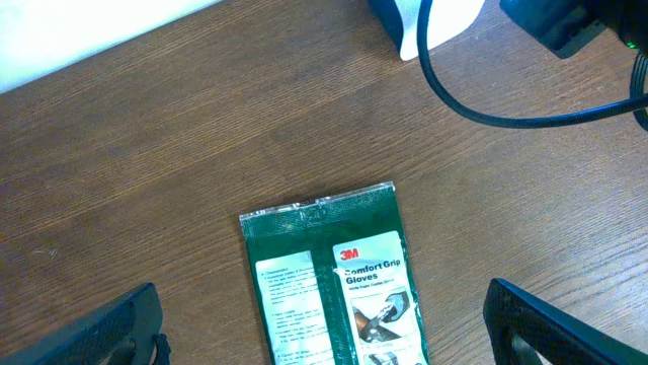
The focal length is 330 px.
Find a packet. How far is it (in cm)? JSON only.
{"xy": [336, 292], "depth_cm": 28.4}
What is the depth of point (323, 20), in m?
0.338
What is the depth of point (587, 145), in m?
0.319
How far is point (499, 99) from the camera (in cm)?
32.6
